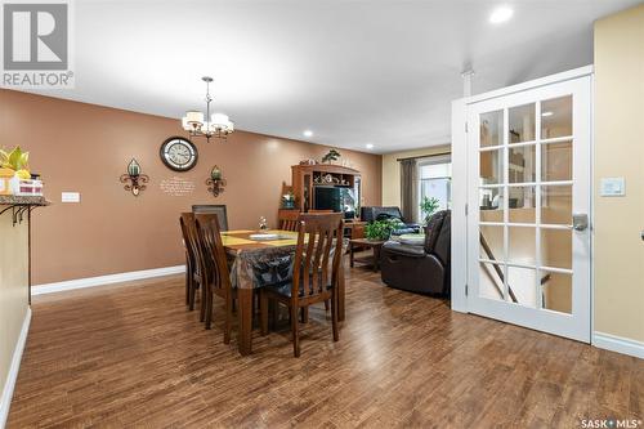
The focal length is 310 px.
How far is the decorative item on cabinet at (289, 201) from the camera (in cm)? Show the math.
Edges: (288, 191), (288, 208)
True size ≈ 34.0 cm
Size in the image = 208 − 191 = 17 px
Depth = focal length × true size / size in the image = 310 × 34.0 / 17 = 620.0 cm
